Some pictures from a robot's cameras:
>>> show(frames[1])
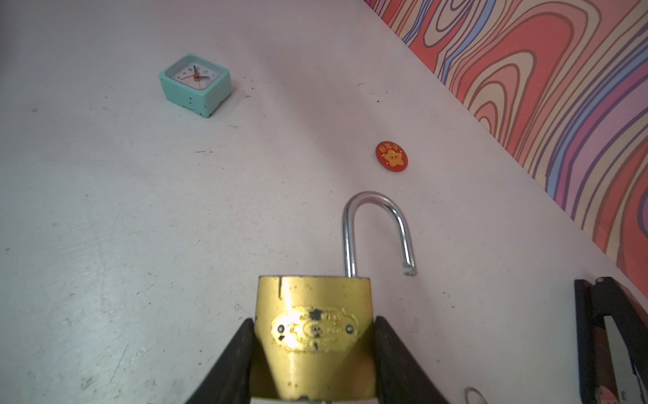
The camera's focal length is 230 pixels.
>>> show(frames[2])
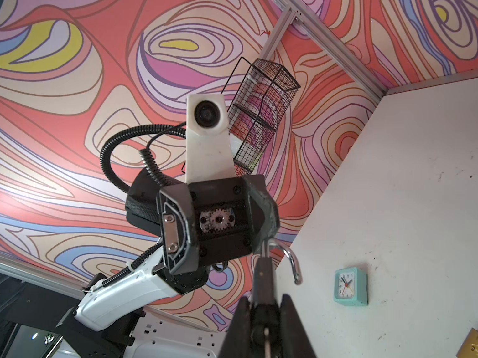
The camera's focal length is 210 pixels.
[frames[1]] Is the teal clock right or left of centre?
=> Left.
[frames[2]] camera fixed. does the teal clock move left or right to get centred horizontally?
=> Left.
